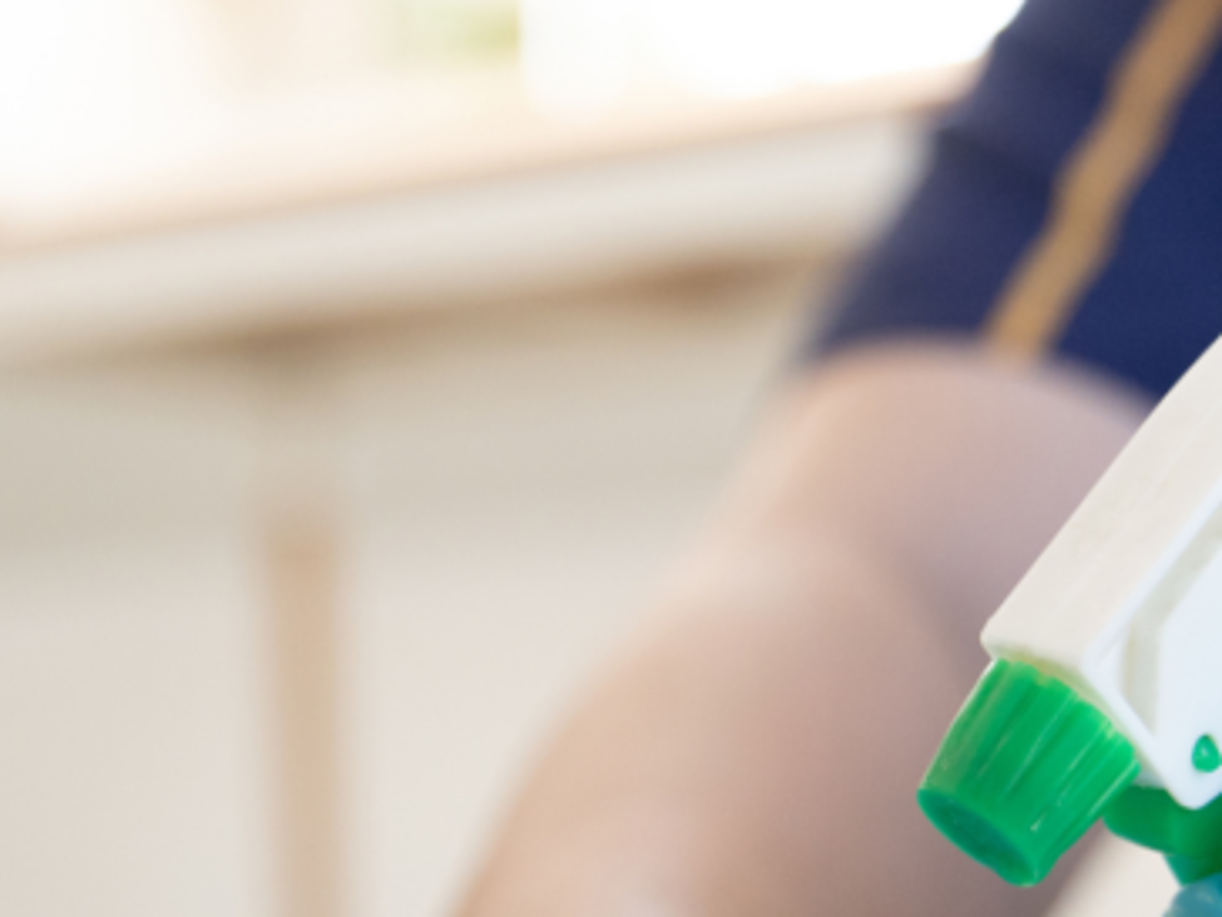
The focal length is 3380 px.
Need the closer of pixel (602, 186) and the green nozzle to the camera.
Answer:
It looks like the green nozzle is nearer.
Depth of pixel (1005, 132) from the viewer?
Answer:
The depth is 0.87m.
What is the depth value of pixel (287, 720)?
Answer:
It's roughly 2.30m from the lens.
